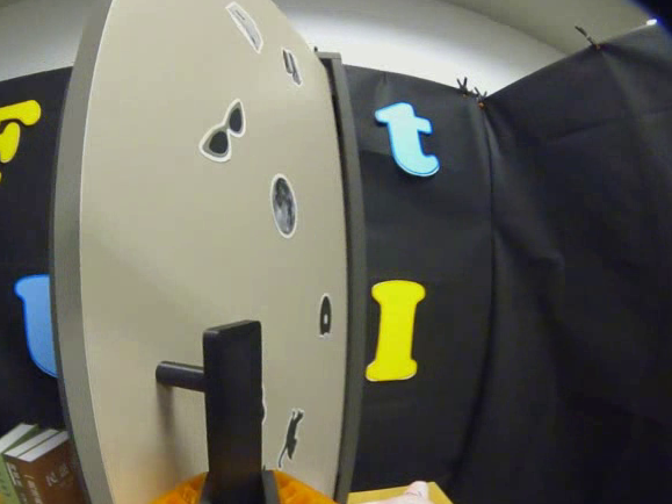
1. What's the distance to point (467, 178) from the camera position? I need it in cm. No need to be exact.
92
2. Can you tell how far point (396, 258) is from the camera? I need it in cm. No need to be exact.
84
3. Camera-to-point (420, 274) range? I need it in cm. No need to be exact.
86
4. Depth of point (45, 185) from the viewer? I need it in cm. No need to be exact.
60
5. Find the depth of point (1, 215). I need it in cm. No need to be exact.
56
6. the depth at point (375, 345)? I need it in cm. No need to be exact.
81
